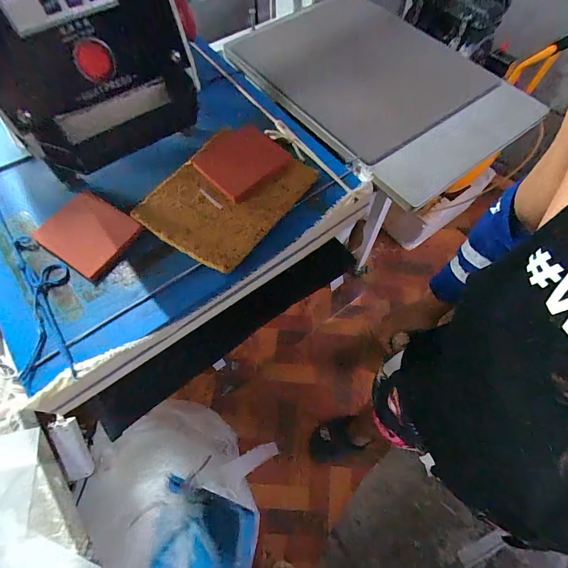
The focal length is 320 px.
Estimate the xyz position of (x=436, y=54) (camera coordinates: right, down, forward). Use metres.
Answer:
(0.492, -0.738, 1.065)

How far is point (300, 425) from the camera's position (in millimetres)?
1220

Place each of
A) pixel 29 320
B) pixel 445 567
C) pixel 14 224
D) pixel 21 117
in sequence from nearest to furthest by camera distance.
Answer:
pixel 21 117
pixel 29 320
pixel 14 224
pixel 445 567

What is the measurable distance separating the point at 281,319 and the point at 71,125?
3.846ft

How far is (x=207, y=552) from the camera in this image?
60.1 cm

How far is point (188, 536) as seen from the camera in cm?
62.0

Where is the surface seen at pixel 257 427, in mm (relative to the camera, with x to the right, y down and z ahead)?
(-101, 553, 1204)

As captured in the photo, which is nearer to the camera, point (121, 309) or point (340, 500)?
point (121, 309)

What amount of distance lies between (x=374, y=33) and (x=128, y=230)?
1.002 m

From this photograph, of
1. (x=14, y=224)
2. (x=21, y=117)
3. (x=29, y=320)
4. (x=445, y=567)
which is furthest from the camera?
(x=445, y=567)

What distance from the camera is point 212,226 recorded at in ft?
1.128

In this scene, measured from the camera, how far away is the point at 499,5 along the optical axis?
1061 mm

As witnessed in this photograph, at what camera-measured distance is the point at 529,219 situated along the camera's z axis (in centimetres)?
33.4

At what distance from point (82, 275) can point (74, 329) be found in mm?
57

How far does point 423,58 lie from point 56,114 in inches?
46.11

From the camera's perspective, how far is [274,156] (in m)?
0.384

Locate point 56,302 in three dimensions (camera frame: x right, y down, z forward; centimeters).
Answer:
(-22.3, 1.9, 31.3)

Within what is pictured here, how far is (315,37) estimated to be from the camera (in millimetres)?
904

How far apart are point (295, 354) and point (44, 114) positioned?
3.945 feet

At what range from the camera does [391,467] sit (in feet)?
3.836

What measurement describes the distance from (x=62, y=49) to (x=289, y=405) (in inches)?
48.32

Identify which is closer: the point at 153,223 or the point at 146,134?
the point at 146,134

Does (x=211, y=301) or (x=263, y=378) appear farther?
(x=263, y=378)
